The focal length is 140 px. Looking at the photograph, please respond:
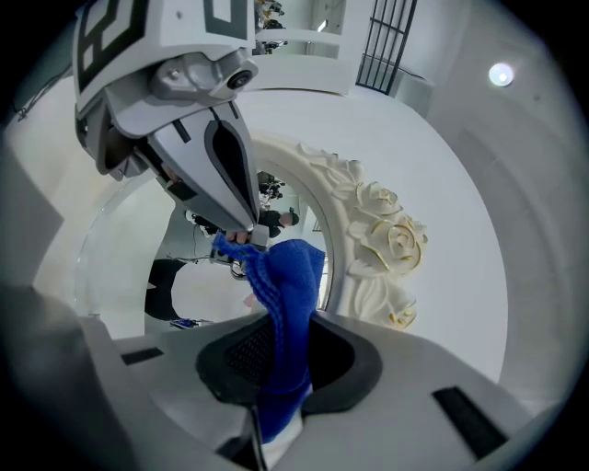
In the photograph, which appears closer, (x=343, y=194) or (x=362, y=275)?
(x=362, y=275)

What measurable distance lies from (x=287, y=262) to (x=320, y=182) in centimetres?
11.9

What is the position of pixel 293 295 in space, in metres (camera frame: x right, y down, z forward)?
(-0.001, 0.036, 0.086)

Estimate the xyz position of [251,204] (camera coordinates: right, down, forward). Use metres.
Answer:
(-0.038, -0.031, 0.118)

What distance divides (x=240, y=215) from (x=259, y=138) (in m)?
0.190

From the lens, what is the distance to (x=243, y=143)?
0.102 metres

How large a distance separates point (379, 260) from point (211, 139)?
0.493 feet

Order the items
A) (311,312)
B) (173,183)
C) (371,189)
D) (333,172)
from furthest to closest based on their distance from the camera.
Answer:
(333,172), (371,189), (311,312), (173,183)

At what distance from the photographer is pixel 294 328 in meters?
0.079

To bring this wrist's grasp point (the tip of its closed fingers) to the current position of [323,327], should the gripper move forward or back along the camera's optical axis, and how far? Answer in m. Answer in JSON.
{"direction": "back", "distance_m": 0.034}

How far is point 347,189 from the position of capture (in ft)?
0.477

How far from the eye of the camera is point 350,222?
0.132 metres

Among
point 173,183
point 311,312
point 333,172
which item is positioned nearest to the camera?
point 173,183

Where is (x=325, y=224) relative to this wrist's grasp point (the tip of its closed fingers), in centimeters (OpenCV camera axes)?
(4.8, -7.3, 7.2)

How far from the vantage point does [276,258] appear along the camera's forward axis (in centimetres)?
9.8

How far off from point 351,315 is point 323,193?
0.136 meters

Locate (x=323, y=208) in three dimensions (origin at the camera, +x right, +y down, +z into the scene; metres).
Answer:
(0.038, -0.040, 0.175)

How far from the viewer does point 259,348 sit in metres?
0.069

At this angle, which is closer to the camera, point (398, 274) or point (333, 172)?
point (398, 274)

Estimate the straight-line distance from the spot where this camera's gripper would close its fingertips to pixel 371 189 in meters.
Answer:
0.140

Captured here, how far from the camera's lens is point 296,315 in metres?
0.082

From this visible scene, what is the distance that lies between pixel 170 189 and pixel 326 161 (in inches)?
6.83

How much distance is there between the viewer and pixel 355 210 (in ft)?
0.434

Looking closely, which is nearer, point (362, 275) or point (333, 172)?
point (362, 275)

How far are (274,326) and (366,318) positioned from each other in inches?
2.60

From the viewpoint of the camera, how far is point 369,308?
0.295 ft

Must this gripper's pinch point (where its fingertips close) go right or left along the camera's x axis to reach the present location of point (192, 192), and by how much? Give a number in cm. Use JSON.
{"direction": "left", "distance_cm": 5.2}
